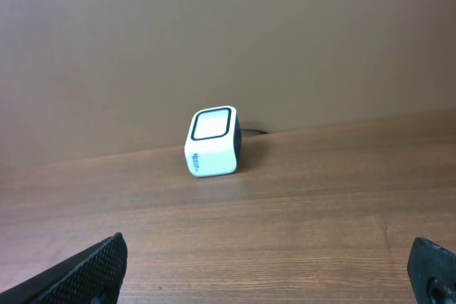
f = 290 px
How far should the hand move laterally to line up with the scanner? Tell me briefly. 0.099 m to the left or so.
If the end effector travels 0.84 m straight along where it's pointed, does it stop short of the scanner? no
